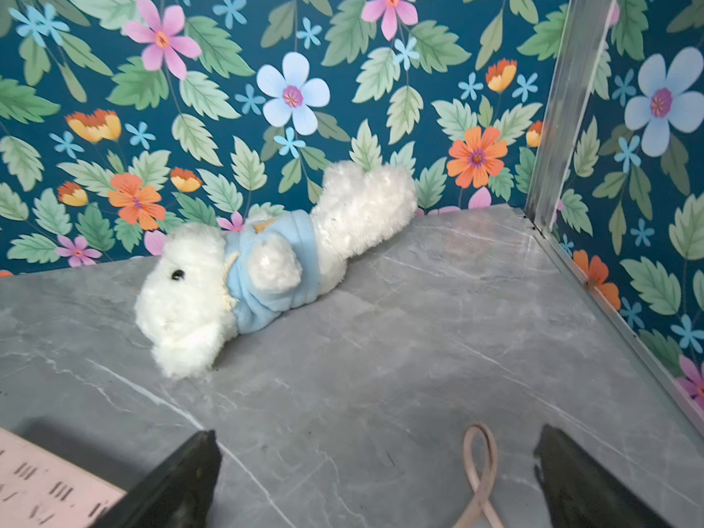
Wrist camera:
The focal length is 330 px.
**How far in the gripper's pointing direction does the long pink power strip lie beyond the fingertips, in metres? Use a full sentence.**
Only counting the approach direction, the long pink power strip is forward of the fingertip plane by 0.089 meters.

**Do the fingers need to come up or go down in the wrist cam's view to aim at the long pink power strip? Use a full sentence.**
Pointing the TCP at the long pink power strip means moving it in the image down.

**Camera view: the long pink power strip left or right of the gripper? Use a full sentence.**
In this image, the long pink power strip sits on the gripper's left.

